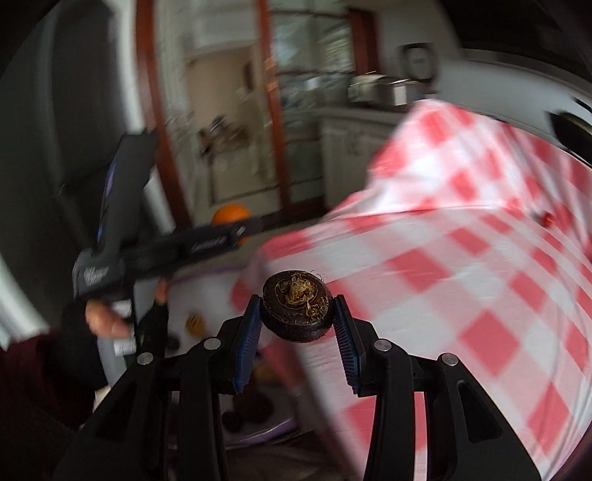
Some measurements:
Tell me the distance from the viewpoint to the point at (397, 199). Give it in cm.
29.6
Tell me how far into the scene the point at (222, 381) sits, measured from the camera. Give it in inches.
2.5
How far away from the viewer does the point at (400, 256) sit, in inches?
9.5
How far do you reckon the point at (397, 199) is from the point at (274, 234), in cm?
133.7
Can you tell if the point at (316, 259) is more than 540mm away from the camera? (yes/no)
no
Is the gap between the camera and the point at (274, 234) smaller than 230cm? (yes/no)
yes
